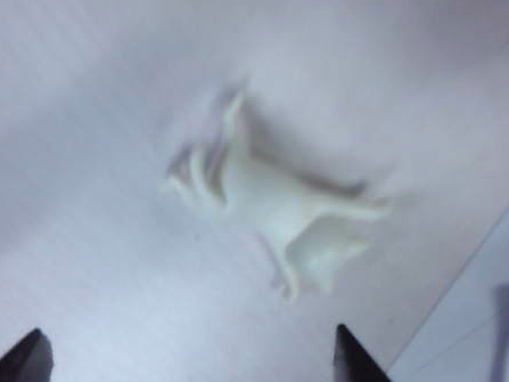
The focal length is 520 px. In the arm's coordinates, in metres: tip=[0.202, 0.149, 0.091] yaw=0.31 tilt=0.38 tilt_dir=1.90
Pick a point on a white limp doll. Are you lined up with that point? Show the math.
White limp doll: pixel (273, 201)
Spot straight below the gripper: (221, 216)
Error right in the picture ≈ 0.016 m
Error up in the picture ≈ 0.005 m
Picture right, in the arm's axes = (cos(yaw), sin(yaw)) = (cos(0.31), sin(0.31)) = (0.952, 0.305)
Picture up, in the arm's axes = (-sin(yaw), cos(yaw)) = (-0.305, 0.952)
Move = error right × picture right + error up × picture up = 0.016 × (0.952, 0.305) + 0.005 × (-0.305, 0.952) = (0.014, 0.010) m
Goal = tip + move = (0.202, 0.149) + (0.014, 0.010) = (0.216, 0.159) m
Distance to move = √(0.014² + 0.010²) = 0.017 m
Lined up (within 0.02 m)? 0.017 < 0.02, so yes
